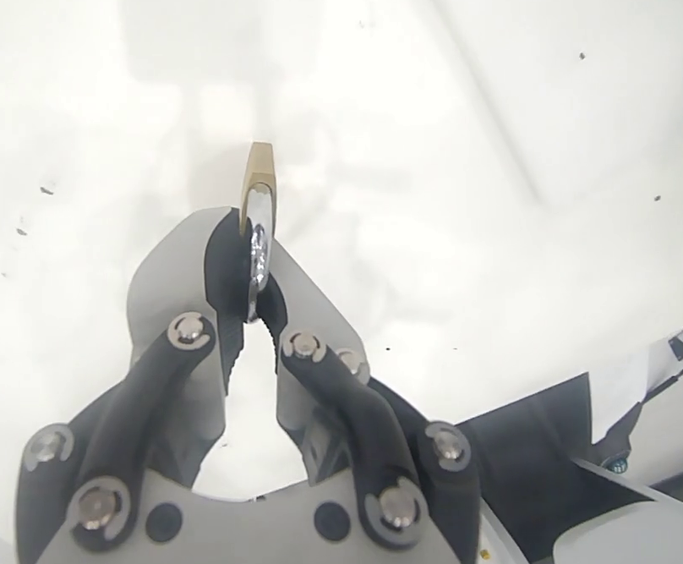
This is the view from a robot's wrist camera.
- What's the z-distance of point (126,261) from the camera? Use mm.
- roughly 165 mm
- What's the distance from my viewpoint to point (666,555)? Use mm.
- roughly 444 mm
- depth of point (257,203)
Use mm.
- roughly 117 mm
